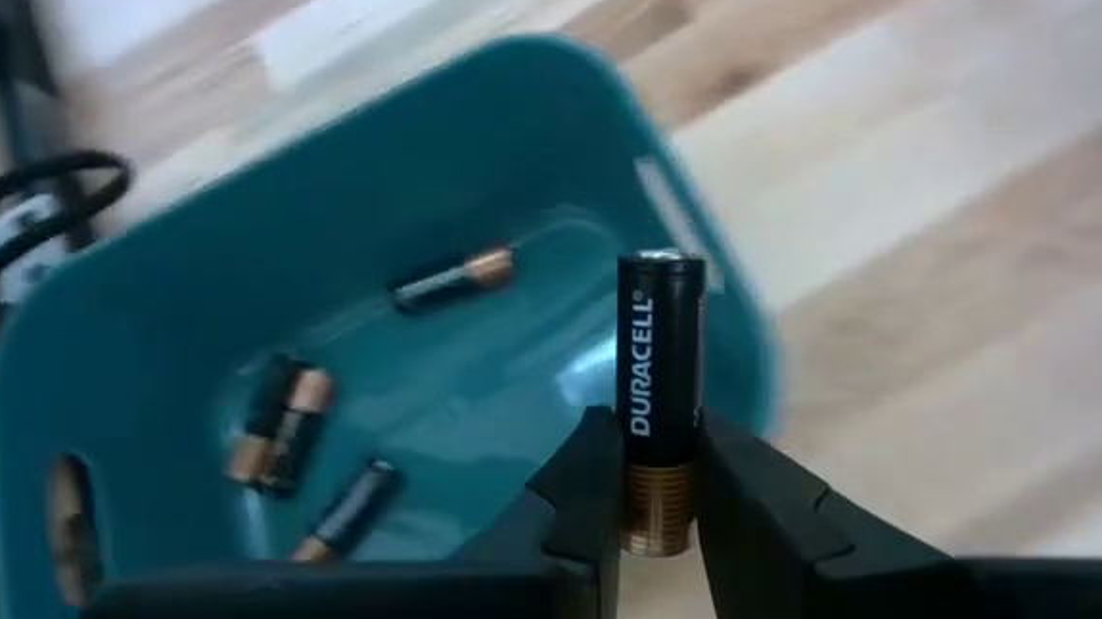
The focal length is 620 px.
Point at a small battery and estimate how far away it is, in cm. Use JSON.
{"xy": [660, 275], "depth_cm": 9.8}
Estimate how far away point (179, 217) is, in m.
0.197
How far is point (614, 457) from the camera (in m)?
0.082
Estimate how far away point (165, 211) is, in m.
0.195
